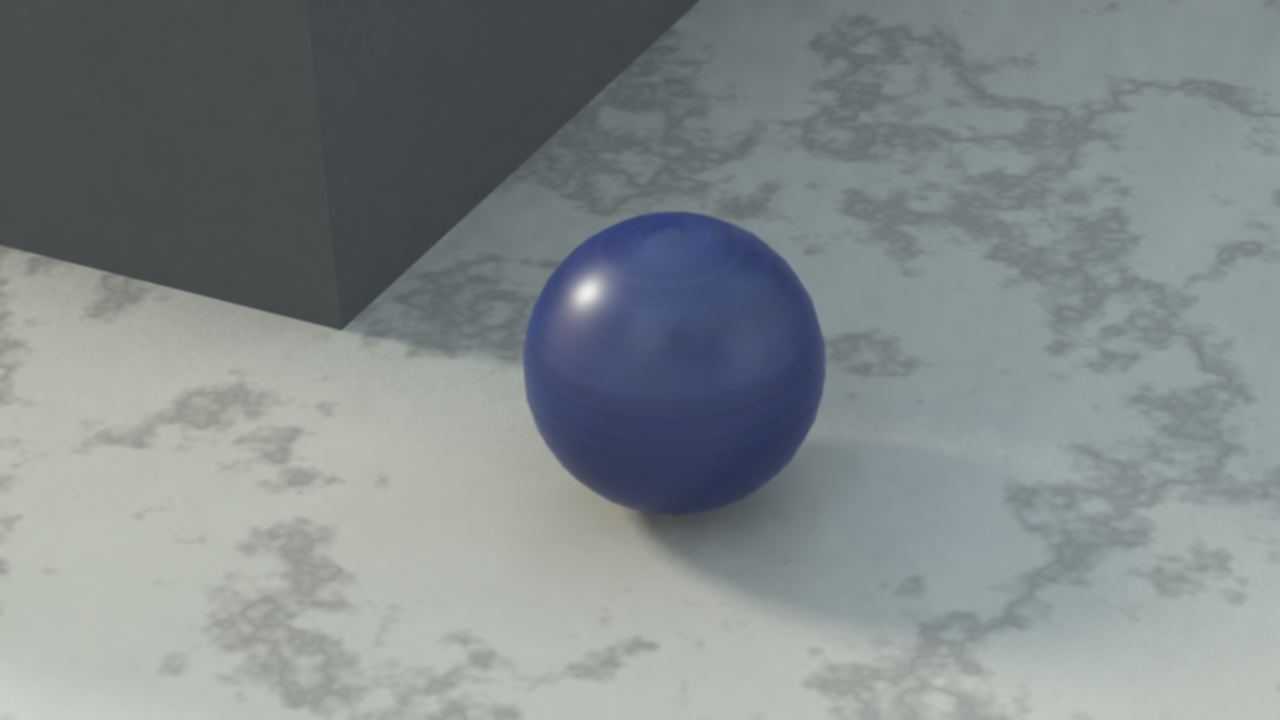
> Next, the distance between the ball at pixel column 674, row 363 and point column 745, row 197. (Unit: metres) Answer in JSON.
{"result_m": 0.108}
> Next, the distance between point column 533, row 387 and point column 131, row 155. (Unit: metres) Answer in JSON.
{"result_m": 0.097}
> Next, the distance between point column 508, row 345 and point column 413, row 259. (Unit: metres) Answer in JSON.
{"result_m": 0.031}
> Next, the distance between point column 186, row 676 and point column 524, row 319. (Unit: metres) Answer in JSON.
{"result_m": 0.098}
> Distance of the ball at pixel column 674, row 363 from the lens? (Unit: metres) Answer in JSON.
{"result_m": 0.427}
> Tell me the distance from the camera to point column 508, row 345. (Unit: metres) Answer in JSON.
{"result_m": 0.494}
